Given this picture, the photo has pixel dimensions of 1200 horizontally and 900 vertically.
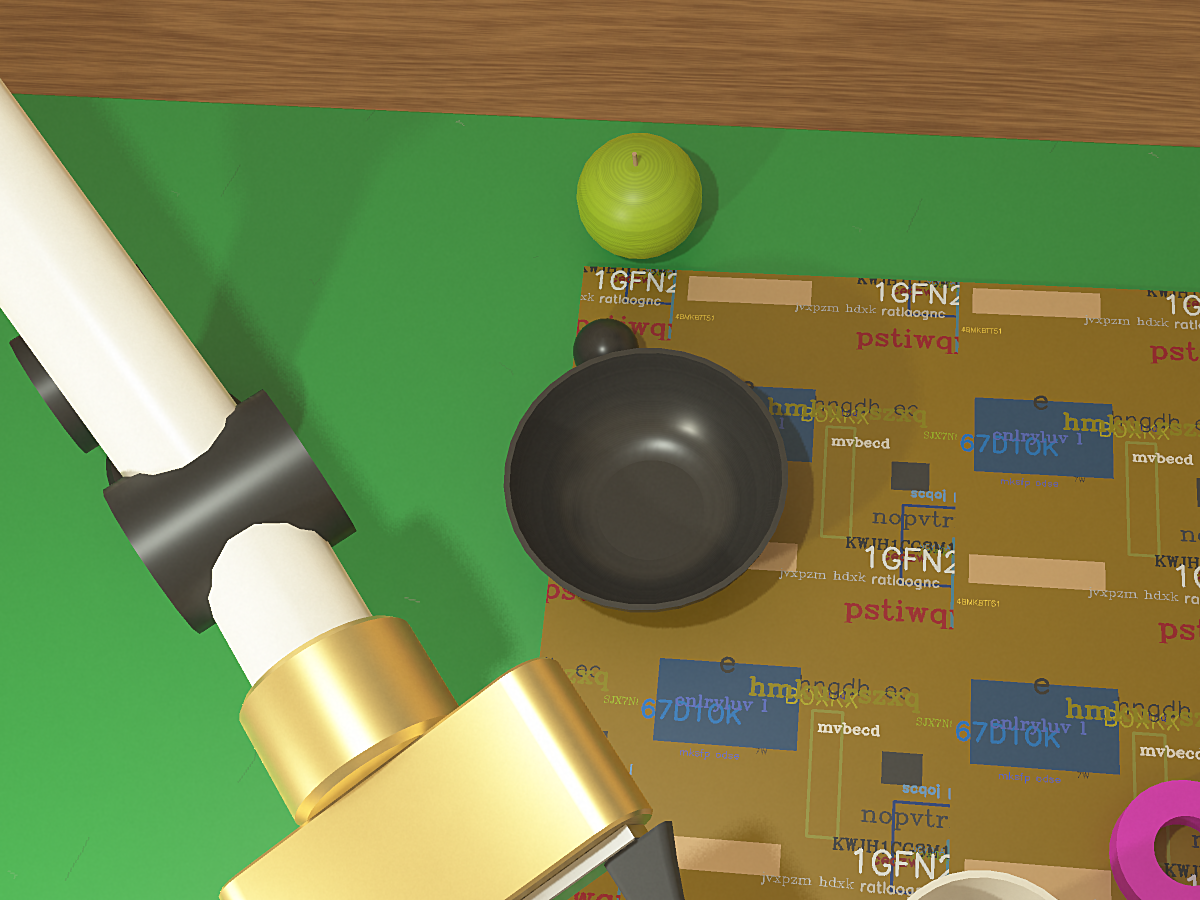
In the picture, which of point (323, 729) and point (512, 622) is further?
point (512, 622)

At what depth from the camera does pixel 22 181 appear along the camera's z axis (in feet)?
2.050

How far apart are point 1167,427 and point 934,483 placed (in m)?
0.125

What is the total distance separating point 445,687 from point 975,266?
0.478m

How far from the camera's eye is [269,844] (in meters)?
0.869

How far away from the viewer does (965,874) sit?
28.51 inches

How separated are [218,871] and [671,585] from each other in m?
0.264

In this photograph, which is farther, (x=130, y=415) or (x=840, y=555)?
(x=840, y=555)

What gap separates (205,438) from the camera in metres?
0.623

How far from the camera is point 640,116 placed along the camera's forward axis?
1.800 m

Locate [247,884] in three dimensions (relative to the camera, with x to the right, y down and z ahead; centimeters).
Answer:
(-11.8, 14.6, 59.3)

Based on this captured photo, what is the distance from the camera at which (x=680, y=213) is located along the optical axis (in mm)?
939

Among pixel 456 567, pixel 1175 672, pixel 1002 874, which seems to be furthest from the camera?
pixel 456 567

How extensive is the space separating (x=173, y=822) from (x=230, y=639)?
0.981 feet

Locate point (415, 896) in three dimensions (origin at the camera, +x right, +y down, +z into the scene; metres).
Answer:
(-0.060, 0.145, 0.573)

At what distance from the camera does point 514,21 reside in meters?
1.861

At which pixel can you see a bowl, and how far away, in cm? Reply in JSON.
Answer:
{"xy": [646, 479], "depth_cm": 92.4}

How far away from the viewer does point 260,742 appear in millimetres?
595
